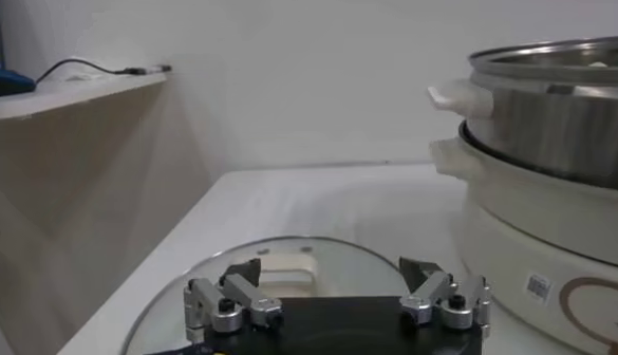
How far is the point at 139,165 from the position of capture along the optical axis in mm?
761

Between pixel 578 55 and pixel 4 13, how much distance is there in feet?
3.16

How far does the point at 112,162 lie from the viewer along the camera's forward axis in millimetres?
766

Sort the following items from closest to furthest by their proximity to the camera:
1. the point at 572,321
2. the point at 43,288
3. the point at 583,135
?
the point at 583,135, the point at 572,321, the point at 43,288

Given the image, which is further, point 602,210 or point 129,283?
point 129,283

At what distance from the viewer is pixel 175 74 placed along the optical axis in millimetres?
684

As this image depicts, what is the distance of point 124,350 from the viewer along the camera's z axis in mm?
316

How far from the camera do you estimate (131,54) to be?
68.0 centimetres

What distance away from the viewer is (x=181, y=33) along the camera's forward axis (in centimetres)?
65.4

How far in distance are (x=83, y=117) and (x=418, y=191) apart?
69.4 centimetres

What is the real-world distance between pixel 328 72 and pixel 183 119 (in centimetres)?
31.0

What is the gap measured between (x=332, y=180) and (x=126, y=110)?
451 mm

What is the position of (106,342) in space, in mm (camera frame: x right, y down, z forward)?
(-195, 159, 331)

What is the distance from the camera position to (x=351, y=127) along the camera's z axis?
680mm

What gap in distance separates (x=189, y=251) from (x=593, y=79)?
1.466 feet

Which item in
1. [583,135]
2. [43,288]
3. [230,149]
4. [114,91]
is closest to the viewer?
[583,135]

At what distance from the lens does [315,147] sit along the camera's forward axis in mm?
703

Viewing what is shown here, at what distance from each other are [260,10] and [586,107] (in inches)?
21.60

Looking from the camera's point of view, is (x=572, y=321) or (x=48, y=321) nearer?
(x=572, y=321)

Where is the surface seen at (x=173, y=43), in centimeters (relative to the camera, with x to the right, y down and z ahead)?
(-25.7, -25.4, 66.3)

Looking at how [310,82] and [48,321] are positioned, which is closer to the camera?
[310,82]

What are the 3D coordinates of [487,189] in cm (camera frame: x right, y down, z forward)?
(15.9, 1.1, 30.6)

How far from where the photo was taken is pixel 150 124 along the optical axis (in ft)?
2.38
